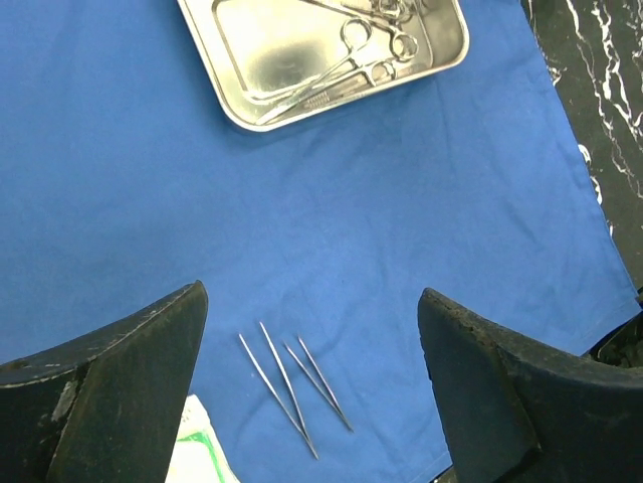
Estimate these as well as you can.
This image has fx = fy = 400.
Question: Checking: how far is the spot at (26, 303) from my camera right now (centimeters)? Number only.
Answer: 28.4

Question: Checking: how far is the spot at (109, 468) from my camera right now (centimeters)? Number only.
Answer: 8.1

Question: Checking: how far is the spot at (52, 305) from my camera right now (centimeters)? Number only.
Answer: 28.9

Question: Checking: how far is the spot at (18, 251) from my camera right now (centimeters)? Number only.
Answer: 28.3

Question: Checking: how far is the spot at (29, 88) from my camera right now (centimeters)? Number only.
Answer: 28.6

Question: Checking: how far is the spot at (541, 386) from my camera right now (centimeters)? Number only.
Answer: 6.6

